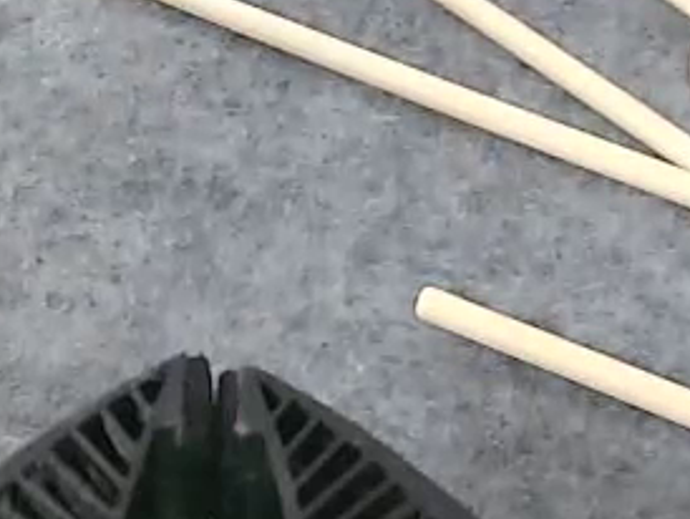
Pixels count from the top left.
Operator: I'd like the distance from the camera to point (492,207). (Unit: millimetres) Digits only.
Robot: 198
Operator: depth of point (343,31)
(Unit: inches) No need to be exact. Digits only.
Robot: 9
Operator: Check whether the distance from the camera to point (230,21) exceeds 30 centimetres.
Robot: No
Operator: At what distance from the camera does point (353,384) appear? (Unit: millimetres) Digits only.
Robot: 186
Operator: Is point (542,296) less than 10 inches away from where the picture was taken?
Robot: Yes
